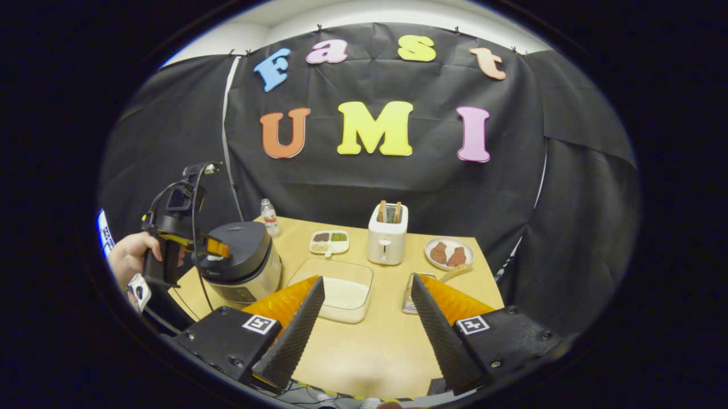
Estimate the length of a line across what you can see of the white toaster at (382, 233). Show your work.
Real span ~ 11.8 cm
Edges: (368, 231), (404, 236)
Apparent span = sqrt((404 - 368)**2 + (236 - 231)**2) = 36 px
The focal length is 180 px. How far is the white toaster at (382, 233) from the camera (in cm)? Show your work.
Depth = focal length * real span / apparent span = 180 * 11.8 / 36 = 59.0 cm
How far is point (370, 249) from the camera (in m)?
0.64
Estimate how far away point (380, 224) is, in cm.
61.6
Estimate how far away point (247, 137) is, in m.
0.86
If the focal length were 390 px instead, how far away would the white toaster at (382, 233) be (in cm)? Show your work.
Depth = focal length * real span / apparent span = 390 * 11.8 / 36 = 127.8 cm
